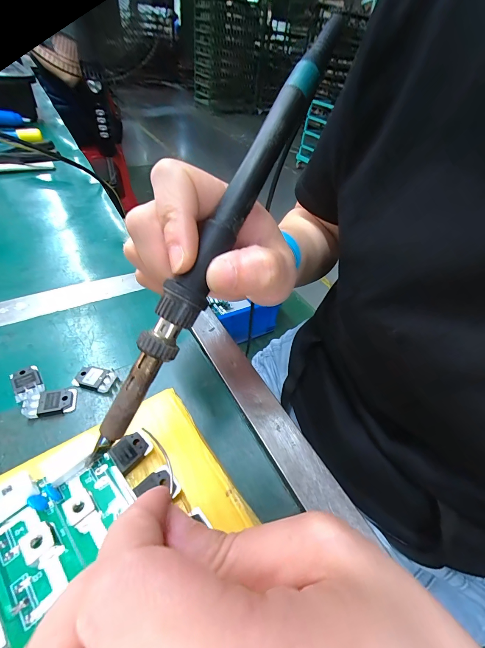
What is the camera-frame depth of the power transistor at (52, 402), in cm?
18.0
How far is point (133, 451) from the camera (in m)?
0.146
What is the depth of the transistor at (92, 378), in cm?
19.6
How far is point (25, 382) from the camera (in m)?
0.188
